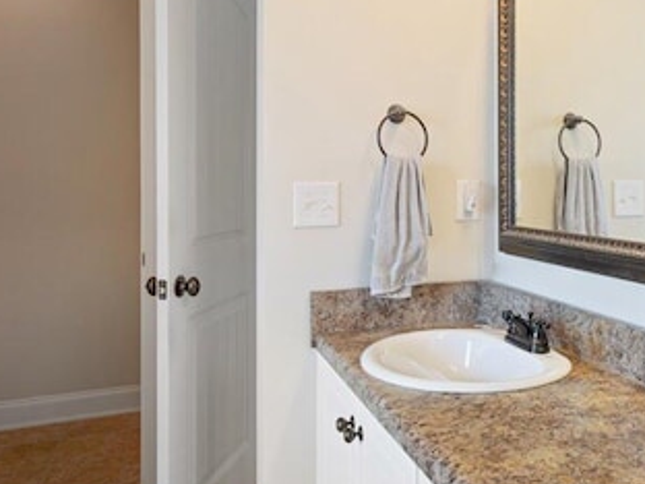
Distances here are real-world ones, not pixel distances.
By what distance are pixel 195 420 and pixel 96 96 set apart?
79.9 inches

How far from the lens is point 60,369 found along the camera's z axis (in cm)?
344

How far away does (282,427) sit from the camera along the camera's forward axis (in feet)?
5.63

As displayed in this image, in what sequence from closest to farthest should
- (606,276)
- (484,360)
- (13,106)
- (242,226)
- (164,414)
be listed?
(606,276) → (484,360) → (164,414) → (242,226) → (13,106)

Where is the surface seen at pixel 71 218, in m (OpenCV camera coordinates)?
(-1.24, -0.14, 3.42)

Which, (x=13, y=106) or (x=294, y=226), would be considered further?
(x=13, y=106)

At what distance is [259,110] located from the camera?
1.63m

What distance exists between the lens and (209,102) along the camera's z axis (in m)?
2.02

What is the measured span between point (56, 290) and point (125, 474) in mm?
1057

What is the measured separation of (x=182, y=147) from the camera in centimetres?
186

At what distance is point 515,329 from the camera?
4.72 ft

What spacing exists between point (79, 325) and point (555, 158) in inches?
108

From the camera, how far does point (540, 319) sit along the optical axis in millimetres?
1484

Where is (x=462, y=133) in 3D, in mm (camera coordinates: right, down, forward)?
(409, -317, 1721)

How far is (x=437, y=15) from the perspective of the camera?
1.67m

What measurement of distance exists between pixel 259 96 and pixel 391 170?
1.30ft

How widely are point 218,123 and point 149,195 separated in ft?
1.85

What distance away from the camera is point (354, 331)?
1668 millimetres

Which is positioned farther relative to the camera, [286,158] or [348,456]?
[286,158]

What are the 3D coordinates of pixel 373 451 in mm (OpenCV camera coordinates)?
(106, 401, 1217)

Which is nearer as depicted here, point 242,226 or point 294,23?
point 294,23

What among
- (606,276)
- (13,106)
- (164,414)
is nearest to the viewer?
(606,276)

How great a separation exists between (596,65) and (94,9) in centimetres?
278
